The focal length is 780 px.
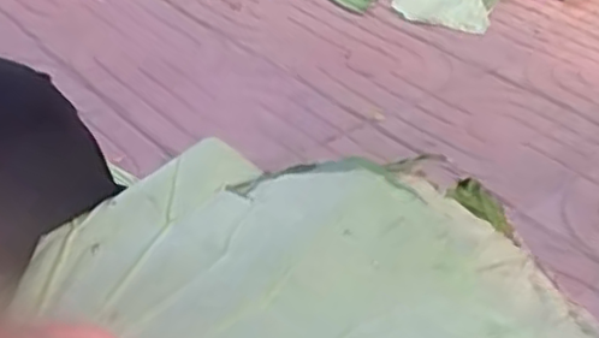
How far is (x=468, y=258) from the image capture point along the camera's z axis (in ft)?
1.856

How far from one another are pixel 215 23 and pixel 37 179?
1061 mm

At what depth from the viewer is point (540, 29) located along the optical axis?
1.603m

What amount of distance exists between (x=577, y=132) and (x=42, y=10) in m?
1.054

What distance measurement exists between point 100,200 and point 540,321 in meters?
0.321

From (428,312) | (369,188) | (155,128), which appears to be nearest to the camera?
(428,312)

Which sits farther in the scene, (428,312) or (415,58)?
(415,58)

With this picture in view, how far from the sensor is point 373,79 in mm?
1388

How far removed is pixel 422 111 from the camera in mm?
1321

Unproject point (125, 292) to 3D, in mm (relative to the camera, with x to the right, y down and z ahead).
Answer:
(-115, 82, 523)

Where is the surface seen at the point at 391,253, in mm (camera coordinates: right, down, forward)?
(64, 59, 549)

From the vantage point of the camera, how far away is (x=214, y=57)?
147.5cm

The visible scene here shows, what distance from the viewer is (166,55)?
145.9 centimetres

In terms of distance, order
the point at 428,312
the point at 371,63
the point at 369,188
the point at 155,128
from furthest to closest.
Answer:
the point at 371,63, the point at 155,128, the point at 369,188, the point at 428,312

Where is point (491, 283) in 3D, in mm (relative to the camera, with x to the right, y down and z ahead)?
(137, 81, 558)

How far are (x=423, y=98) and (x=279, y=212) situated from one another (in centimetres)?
83.5

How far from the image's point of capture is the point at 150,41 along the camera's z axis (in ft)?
4.888

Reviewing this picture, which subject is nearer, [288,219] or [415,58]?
[288,219]

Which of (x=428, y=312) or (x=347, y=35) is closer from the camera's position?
(x=428, y=312)

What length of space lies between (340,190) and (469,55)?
3.180 feet

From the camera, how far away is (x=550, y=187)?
1162 millimetres

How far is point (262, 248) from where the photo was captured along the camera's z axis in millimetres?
547

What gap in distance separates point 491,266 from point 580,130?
0.799 metres
